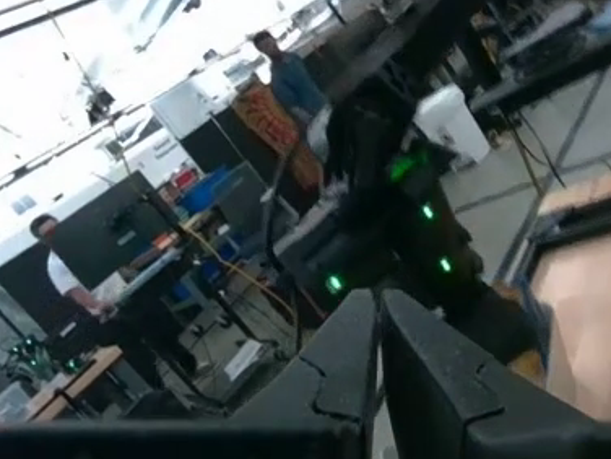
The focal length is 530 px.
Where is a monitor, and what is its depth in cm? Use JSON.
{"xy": [106, 233], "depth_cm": 298.5}
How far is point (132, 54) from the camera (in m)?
4.78
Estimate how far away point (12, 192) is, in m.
4.22
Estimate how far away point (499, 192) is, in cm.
342.5
